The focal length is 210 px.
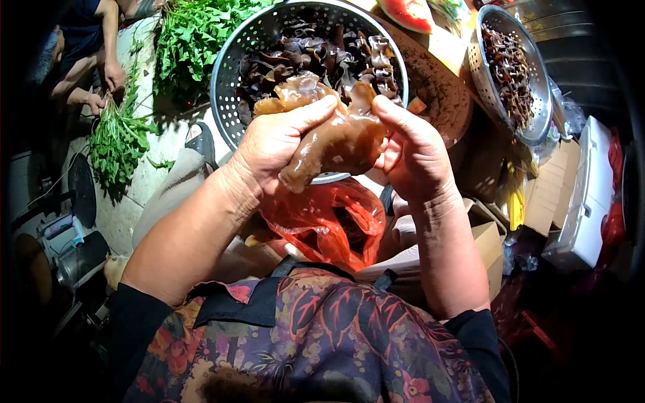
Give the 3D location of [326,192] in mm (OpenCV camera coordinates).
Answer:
(4, -3, 498)

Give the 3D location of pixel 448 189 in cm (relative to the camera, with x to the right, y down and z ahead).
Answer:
(12.4, -0.4, 18.1)

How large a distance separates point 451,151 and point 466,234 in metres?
0.650

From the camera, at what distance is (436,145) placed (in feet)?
0.547

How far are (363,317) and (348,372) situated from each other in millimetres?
58

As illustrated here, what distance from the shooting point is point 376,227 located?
19.38 inches

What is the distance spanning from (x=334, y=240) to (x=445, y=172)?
0.362 metres

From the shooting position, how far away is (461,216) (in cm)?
18.8

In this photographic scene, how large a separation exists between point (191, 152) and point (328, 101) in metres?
0.419

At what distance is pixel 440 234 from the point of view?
0.199m

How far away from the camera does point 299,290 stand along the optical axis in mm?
194

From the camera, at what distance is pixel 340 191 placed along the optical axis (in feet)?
1.564

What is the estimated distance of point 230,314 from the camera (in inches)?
6.22

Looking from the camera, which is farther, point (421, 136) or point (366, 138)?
point (366, 138)

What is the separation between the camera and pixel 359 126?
7.57 inches

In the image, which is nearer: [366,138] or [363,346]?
[363,346]

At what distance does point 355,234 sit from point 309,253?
8.15 inches

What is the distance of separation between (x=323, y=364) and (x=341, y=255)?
1.245 feet

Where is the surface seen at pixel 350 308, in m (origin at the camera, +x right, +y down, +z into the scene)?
(0.025, 0.111, 0.176)

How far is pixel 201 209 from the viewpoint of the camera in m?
0.168
